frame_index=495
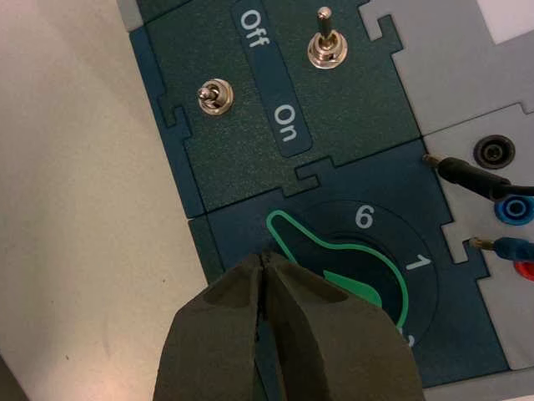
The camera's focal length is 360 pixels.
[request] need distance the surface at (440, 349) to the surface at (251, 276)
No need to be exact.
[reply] 10cm
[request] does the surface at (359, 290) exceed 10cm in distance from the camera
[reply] yes
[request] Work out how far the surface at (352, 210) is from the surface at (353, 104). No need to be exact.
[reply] 5cm
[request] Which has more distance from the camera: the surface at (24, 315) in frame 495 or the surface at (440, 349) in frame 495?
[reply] the surface at (24, 315) in frame 495
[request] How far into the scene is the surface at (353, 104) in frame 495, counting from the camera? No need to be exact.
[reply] 16cm
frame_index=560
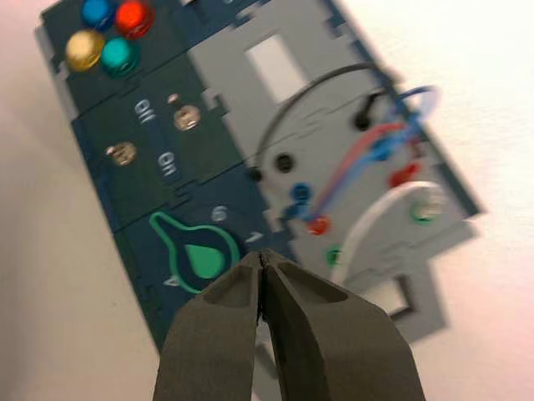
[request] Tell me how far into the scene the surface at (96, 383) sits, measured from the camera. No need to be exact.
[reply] 30cm
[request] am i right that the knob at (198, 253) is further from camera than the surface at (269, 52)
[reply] no
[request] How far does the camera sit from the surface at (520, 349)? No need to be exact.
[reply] 24cm
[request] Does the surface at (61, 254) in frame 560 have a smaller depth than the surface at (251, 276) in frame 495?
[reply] no
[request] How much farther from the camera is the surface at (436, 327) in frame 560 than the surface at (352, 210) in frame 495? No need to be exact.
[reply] 5cm
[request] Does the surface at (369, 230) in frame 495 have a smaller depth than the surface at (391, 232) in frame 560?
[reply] yes
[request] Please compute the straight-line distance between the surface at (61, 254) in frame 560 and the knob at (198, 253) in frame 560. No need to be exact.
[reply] 19cm
